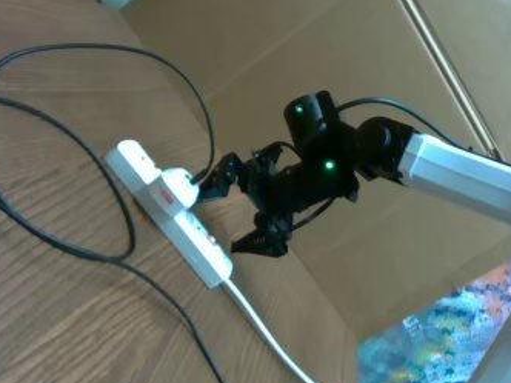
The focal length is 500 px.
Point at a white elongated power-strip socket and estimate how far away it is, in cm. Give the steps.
Position in the image: (162, 188)
Edges: (125, 140), (230, 271)
Apparent size = sqrt((230 - 125)^2 + (271 - 140)^2) = 168 px
True size: about 20.2 cm
Distance = focal length * true size / apparent size = 500 * 20.2 / 168 = 60.1 cm
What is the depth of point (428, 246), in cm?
101.9
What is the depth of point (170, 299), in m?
0.542
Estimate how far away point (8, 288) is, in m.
0.367
